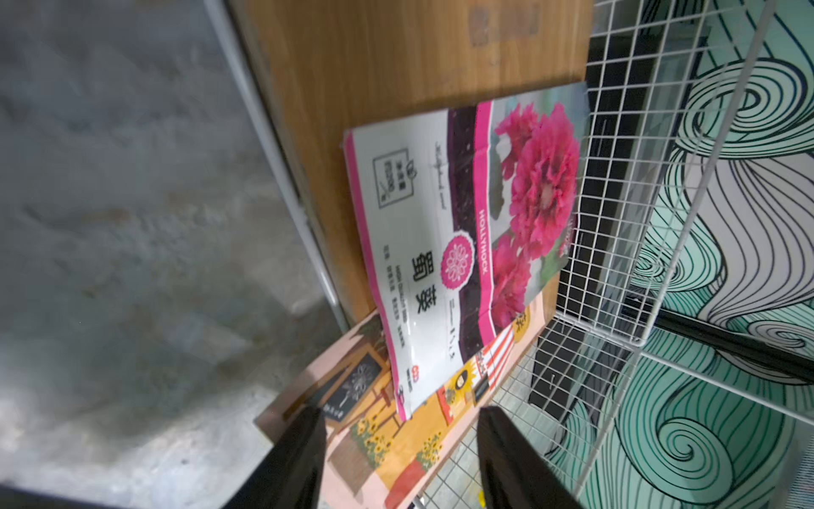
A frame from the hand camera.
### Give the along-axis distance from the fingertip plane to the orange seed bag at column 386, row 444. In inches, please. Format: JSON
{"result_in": 0.7}

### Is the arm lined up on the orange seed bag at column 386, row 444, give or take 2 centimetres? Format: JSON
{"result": false}

